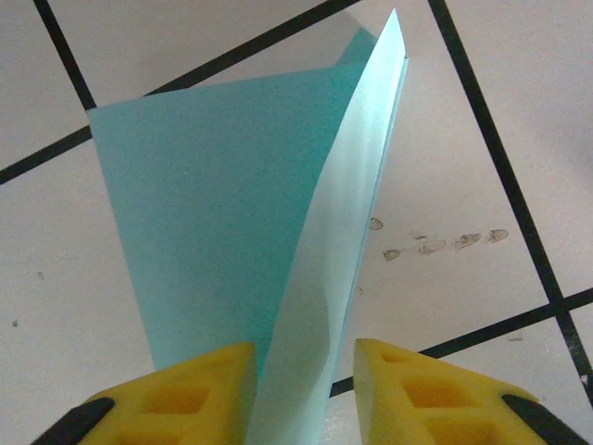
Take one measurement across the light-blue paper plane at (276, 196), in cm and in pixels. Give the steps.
Real size: about 9.3 cm
Edge pixels: (246, 81), (328, 392)
Apparent size = sqrt((328 - 246)^2 + (392 - 81)^2) = 322 px
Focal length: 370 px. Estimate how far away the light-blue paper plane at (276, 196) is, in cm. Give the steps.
Distance from the camera = focal length * real size / apparent size = 370 * 9.3 / 322 = 10.7 cm
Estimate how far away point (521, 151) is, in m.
0.10
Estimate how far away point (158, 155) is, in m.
0.11
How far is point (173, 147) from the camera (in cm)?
10.6
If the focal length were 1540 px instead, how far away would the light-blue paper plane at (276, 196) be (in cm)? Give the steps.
Distance from the camera = focal length * real size / apparent size = 1540 * 9.3 / 322 = 44.5 cm
